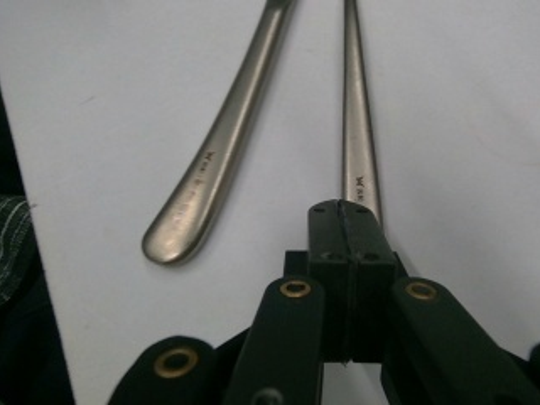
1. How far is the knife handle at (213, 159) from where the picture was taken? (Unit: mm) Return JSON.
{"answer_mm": 122}
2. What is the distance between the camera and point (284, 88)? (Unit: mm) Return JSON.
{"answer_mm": 134}
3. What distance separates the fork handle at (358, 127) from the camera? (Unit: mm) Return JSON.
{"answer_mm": 122}
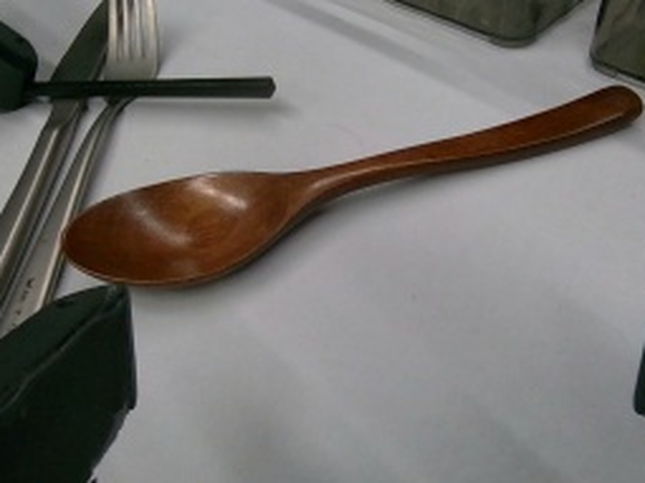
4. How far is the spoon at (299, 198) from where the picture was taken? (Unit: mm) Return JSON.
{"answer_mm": 161}
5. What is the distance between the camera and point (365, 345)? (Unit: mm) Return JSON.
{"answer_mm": 139}
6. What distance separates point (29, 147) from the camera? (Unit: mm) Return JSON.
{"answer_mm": 217}
